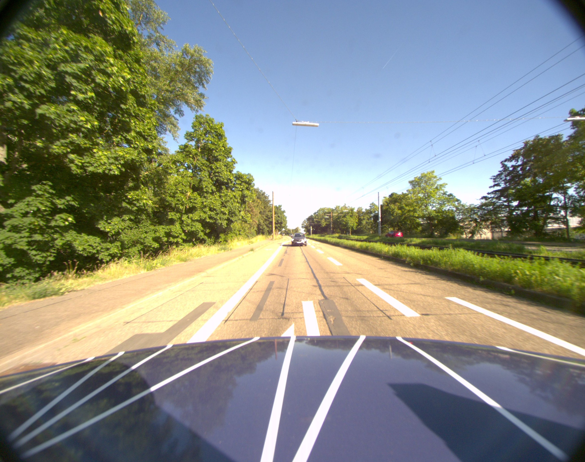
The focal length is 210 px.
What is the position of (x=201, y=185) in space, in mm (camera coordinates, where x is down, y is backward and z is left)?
(-3788, -16378, 7337)

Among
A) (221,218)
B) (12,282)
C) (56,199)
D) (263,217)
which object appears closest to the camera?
(12,282)

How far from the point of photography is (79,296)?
5779mm

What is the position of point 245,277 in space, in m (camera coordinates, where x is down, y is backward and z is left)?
(1.74, -8.02, 1.88)

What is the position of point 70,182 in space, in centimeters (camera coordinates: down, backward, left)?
(-230, -923, 1004)

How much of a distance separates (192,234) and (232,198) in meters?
4.88

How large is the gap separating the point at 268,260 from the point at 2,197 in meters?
10.5

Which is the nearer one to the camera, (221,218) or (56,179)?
(56,179)

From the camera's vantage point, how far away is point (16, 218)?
6.87 m

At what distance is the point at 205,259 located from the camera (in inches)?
526

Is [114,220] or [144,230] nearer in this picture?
[114,220]

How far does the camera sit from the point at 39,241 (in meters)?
6.55

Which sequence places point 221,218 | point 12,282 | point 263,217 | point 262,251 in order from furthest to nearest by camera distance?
point 263,217, point 262,251, point 221,218, point 12,282

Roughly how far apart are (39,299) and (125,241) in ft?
48.7

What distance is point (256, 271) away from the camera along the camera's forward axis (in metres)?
9.22

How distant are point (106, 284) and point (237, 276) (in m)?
4.30

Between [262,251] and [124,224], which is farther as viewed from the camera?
[262,251]

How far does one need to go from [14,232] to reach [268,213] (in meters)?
45.8

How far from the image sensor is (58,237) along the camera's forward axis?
22.8ft

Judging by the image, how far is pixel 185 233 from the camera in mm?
19029

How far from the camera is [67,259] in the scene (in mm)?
15067

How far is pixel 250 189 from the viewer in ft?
69.4

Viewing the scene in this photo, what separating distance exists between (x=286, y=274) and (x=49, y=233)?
26.4ft
